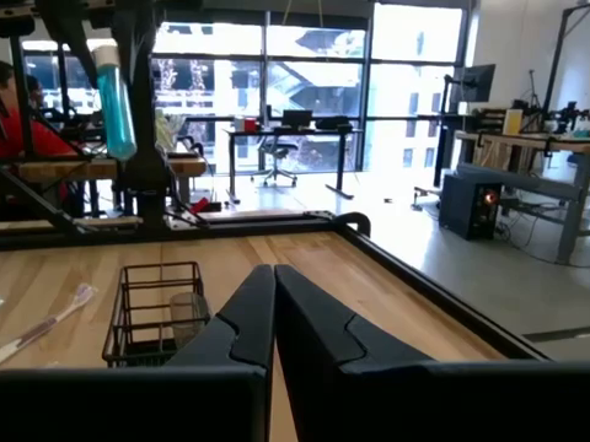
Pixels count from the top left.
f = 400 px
**gripper to the toothbrush at pixel (43, 327): go left or go right?**
left

**How much farther forward along the approach axis is the toothbrush at pixel (43, 327) than the fingertips?**
0.290 m

**On the wrist camera, does the arm need to shift up or down to be pointed dead at the toothbrush at pixel (43, 327)?**
down

